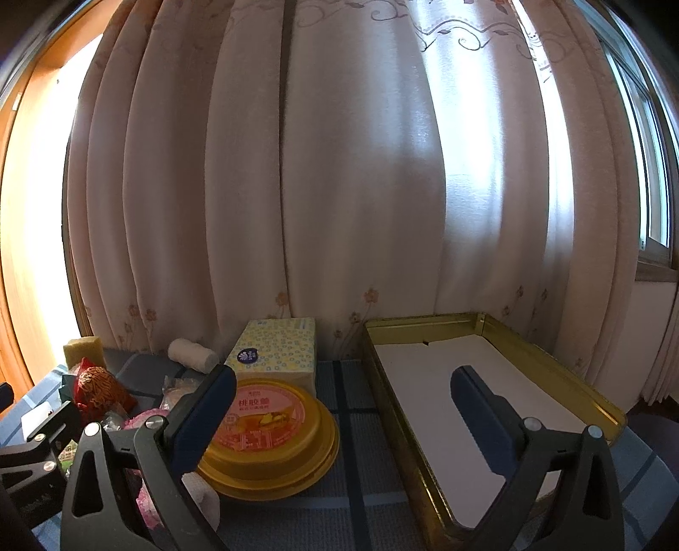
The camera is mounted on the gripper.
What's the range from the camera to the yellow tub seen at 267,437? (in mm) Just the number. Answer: 148
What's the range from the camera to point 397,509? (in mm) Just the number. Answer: 135
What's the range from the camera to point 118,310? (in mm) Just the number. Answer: 291
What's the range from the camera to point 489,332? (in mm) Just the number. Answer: 347
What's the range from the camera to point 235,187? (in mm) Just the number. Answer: 270
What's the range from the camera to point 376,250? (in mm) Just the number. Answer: 310
